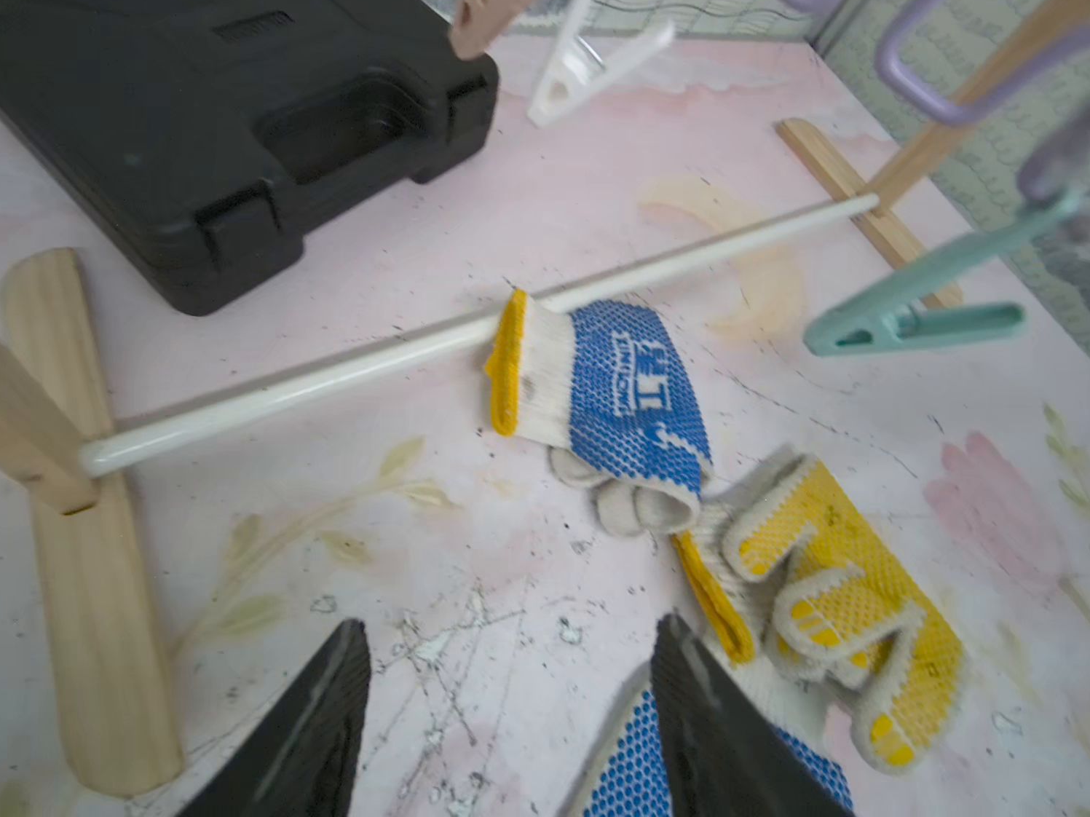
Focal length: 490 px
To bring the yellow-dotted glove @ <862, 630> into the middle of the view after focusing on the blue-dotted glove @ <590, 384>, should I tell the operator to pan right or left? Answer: right
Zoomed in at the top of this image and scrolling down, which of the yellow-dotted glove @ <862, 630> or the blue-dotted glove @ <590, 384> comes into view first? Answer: the blue-dotted glove
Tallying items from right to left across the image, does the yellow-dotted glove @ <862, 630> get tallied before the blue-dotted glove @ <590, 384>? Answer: yes
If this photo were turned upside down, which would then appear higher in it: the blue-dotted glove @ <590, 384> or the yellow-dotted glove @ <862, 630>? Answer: the yellow-dotted glove
